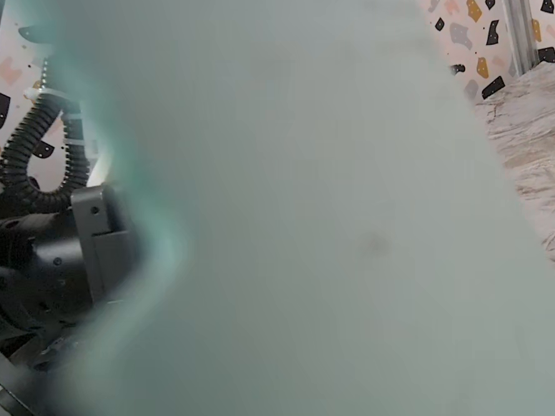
How far does the surface at [68, 304] lie from the point of view of this shot?

231 millimeters

Between the surface at [511, 35] and the surface at [95, 247], which is further from where the shot was taken?

The surface at [511, 35]

What is the distance between the camera and the surface at [554, 70]?

639 millimeters

